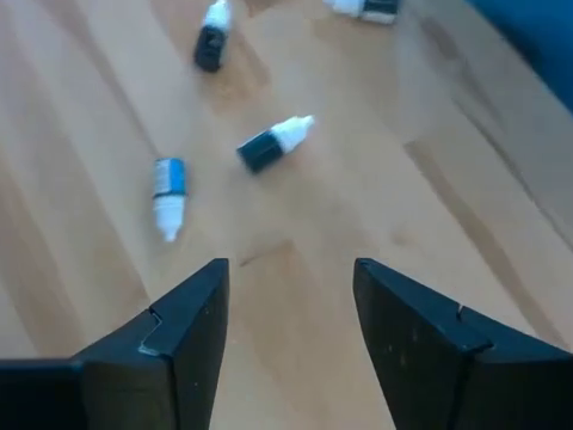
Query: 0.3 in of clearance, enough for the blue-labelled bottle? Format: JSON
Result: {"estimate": false}
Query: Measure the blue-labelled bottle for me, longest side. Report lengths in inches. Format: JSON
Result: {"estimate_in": 1.9}
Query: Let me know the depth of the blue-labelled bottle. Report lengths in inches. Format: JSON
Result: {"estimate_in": 8.8}
